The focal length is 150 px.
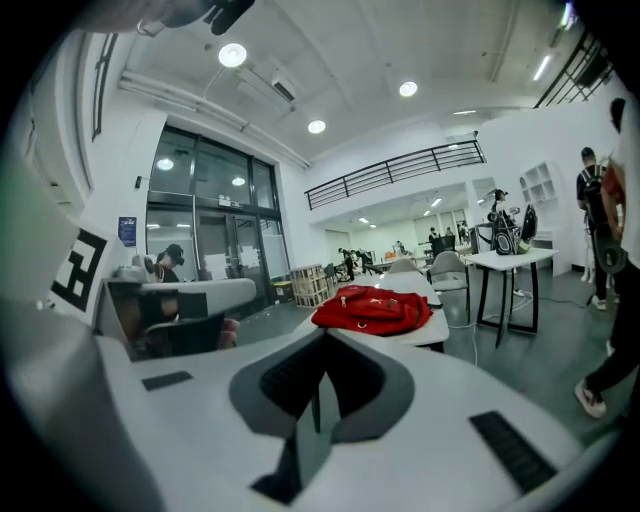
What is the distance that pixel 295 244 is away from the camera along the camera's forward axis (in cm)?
445.5

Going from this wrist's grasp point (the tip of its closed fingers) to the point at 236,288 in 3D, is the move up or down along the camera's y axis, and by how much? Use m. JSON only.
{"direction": "up", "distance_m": 0.023}

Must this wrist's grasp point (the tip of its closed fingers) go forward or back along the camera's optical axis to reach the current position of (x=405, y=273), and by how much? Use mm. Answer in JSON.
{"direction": "forward", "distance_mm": 1244}

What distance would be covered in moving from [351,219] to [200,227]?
183.28 inches

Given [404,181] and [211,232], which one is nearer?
[211,232]

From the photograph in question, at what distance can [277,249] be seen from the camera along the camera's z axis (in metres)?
4.323

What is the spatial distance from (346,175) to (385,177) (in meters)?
1.252

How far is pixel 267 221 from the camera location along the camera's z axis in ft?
13.580

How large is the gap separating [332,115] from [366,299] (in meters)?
4.958

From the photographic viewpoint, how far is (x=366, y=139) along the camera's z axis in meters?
4.199

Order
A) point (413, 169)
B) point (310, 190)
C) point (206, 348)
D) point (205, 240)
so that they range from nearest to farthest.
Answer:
point (206, 348), point (205, 240), point (413, 169), point (310, 190)

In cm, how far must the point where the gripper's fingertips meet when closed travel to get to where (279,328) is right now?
259.5

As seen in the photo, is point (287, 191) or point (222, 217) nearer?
point (222, 217)

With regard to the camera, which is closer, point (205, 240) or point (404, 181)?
point (205, 240)

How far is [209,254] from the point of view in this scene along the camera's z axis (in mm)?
2650

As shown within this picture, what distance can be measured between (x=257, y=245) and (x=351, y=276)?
3.567 meters

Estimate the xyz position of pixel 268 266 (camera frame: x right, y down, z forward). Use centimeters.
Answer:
(-154.9, 31.0, 395.7)

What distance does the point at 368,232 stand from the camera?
6.189m

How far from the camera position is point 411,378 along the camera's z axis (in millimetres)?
45

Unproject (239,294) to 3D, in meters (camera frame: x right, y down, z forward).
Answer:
(-0.077, 0.035, 0.123)

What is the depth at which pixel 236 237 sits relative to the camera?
10.670ft

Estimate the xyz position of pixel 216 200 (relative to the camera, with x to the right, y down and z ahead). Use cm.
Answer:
(-243.1, -122.1, 284.1)

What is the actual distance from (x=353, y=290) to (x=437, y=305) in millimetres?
386

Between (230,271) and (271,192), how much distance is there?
275.1 centimetres

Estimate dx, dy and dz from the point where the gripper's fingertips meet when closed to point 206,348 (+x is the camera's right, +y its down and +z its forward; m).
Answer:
(-0.109, 0.038, 0.004)

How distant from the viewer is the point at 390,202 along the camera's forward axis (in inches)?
168.37

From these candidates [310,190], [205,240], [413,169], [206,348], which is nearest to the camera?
[206,348]
